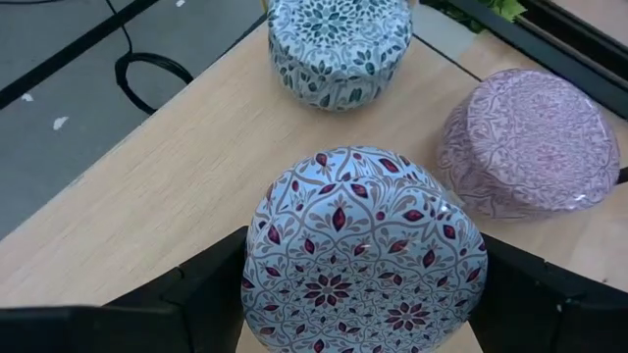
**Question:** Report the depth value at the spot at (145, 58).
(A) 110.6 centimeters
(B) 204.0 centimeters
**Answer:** A

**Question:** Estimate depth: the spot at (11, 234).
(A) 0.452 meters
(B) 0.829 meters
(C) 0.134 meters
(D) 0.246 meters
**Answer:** C

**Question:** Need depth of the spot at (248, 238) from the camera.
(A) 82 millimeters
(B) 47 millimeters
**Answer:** A

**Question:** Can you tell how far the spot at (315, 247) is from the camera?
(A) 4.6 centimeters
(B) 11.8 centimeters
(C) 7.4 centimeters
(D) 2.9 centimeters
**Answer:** C

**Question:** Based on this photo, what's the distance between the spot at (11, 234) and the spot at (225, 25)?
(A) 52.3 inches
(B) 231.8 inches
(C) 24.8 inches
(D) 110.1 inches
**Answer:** A

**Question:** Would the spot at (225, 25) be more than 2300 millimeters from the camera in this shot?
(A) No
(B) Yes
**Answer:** A

